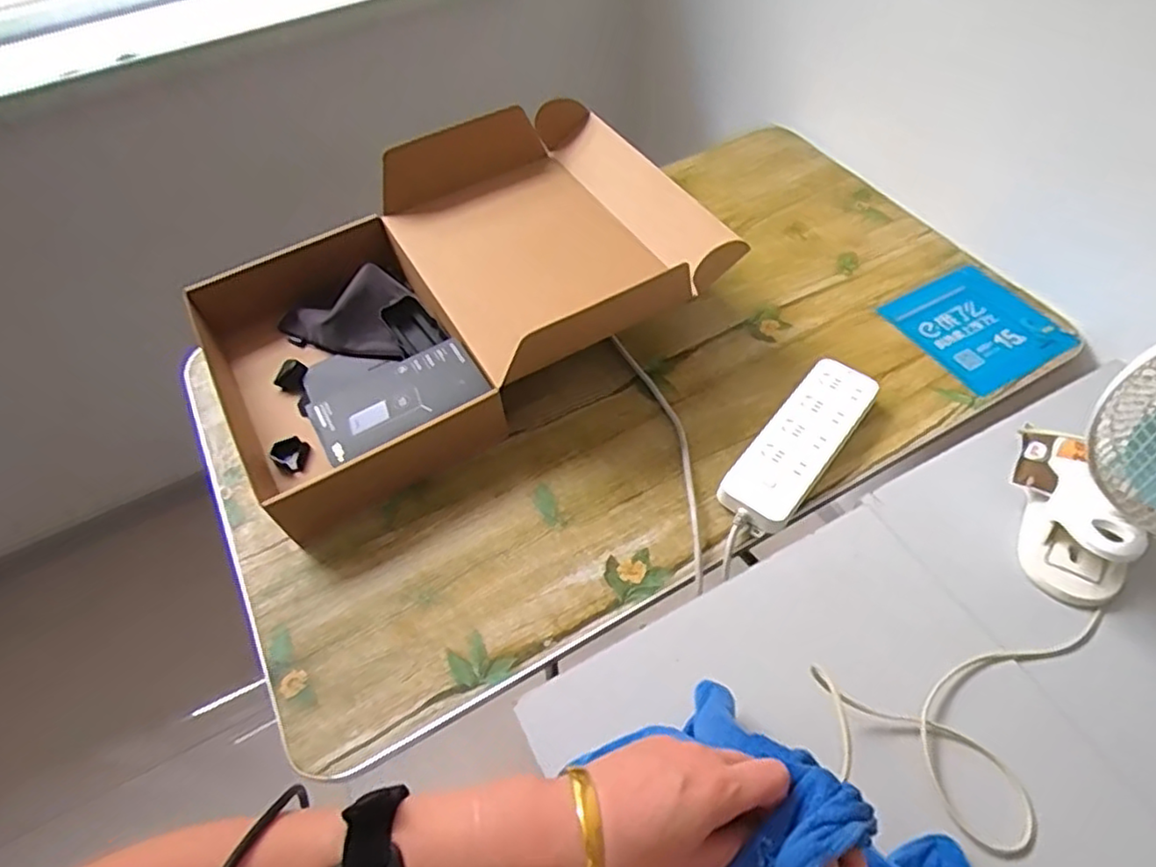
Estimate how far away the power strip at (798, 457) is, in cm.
70.7
